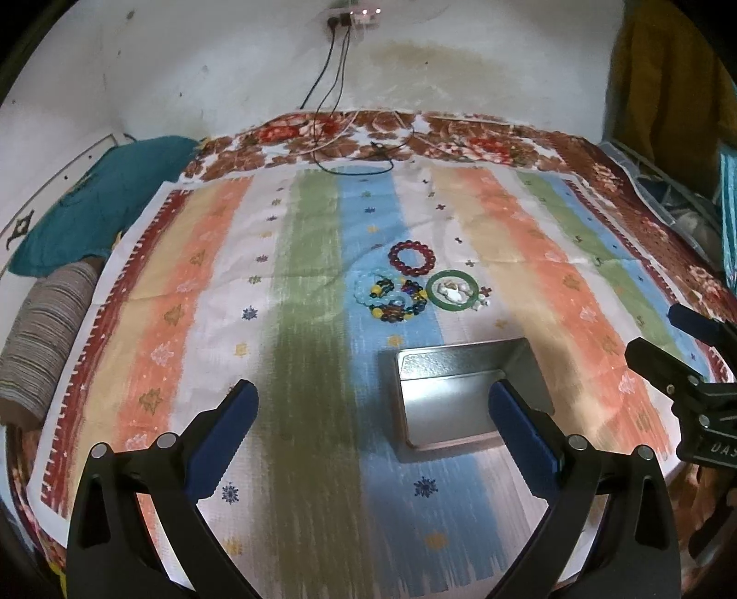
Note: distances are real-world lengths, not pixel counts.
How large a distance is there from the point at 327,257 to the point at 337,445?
0.933 ft

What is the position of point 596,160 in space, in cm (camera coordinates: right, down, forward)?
(90.4, -58.1, 77.0)

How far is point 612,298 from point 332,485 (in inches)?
21.52

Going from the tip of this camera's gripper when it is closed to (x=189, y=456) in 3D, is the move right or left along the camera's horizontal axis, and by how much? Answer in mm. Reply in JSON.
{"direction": "left", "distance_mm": 52}

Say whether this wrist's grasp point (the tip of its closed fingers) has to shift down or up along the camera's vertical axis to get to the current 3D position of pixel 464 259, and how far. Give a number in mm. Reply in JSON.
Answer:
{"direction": "up", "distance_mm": 106}

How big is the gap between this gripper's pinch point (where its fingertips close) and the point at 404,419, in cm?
10.2

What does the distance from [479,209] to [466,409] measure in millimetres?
430

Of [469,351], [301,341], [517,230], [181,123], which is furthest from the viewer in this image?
[181,123]

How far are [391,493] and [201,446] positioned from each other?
21.6cm

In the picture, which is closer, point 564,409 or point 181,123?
point 564,409

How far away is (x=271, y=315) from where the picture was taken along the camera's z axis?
359 mm

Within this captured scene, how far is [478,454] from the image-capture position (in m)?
0.244

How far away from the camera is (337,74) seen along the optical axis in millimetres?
709

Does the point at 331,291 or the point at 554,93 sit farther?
the point at 554,93

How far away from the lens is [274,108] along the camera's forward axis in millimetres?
767

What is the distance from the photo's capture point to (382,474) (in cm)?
23.3

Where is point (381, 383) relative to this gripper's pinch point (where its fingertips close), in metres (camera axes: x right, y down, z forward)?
(0.009, 0.052, 0.171)

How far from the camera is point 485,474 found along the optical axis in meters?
0.228

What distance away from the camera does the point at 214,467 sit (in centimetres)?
6.8

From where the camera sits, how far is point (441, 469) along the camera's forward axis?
236mm

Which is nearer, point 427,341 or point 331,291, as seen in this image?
point 427,341

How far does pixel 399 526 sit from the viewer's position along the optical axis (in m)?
0.196

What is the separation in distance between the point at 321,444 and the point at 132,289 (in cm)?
44.6

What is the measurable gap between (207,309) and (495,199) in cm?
62.2

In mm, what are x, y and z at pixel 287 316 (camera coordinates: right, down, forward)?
(-113, 16, 359)

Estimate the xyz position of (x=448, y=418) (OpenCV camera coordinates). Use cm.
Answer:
(7.9, 12.0, 27.2)

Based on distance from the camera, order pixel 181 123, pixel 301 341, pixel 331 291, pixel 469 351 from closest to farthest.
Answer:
pixel 469 351 < pixel 301 341 < pixel 331 291 < pixel 181 123
